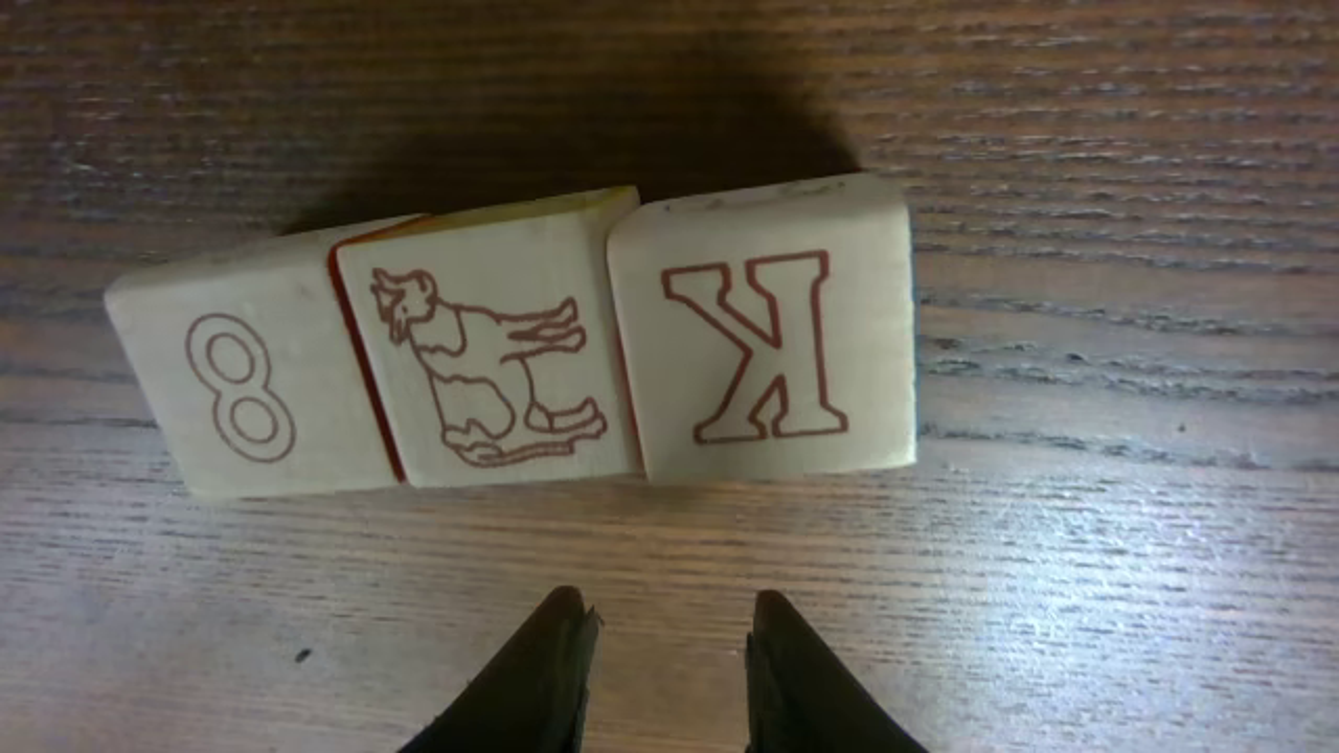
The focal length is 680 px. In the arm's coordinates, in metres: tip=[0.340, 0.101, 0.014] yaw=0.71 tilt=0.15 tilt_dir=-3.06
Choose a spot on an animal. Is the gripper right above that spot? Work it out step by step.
Animal: at (475, 344)
Spot straight below the gripper: (679, 536)
Gap right in the image ≈ -0.020 m
Gap up in the image ≈ 0.042 m
Image right, in the arm's axes = (cos(yaw), sin(yaw)) = (cos(0.71), sin(0.71)) = (0.758, 0.652)
Image up, in the arm's axes = (-sin(yaw), cos(yaw)) = (-0.652, 0.758)
Move = gap right * image right + gap up * image up = -0.020 * (0.758, 0.652) + 0.042 * (-0.652, 0.758) = (-0.043, 0.019) m
New position = tip + move = (0.340, 0.101) + (-0.043, 0.019) = (0.297, 0.120) m
Length of the move = sqrt((-0.043)^2 + 0.019^2) = 0.047 m
Lined up (within 0.02 m)? 0.047 >= 0.02, so no
